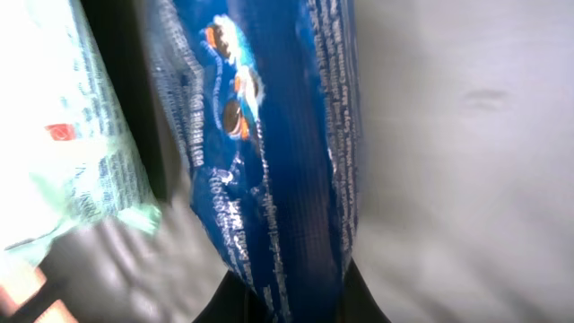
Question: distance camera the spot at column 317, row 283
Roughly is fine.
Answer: ~0.06 m

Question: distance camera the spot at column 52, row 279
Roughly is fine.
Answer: ~0.13 m

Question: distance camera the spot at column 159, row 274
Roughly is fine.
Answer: ~0.14 m

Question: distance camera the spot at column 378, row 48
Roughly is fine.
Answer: ~0.09 m

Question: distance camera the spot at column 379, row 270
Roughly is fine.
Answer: ~0.13 m

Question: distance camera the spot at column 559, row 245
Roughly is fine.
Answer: ~0.12 m

